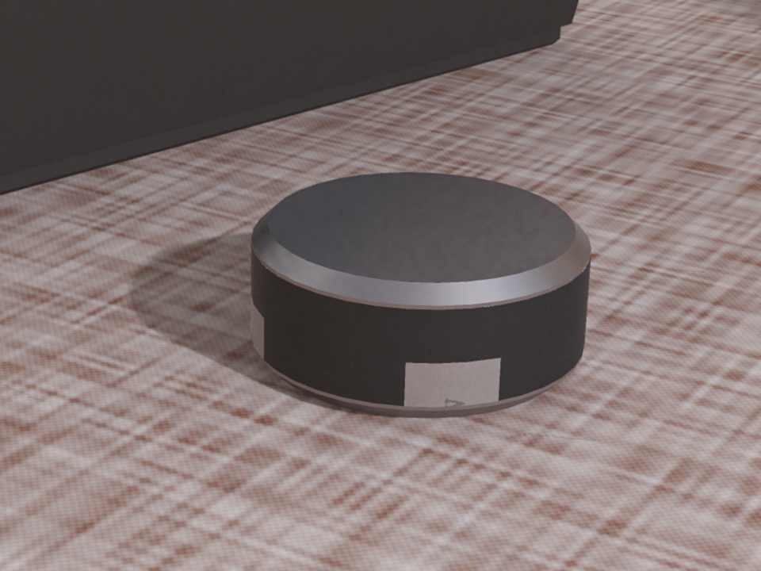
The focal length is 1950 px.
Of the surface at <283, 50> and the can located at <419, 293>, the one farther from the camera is the surface at <283, 50>.
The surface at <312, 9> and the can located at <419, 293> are 22.6 cm apart.
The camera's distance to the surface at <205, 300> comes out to 52.8 cm.
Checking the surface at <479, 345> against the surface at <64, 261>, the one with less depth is the surface at <479, 345>.
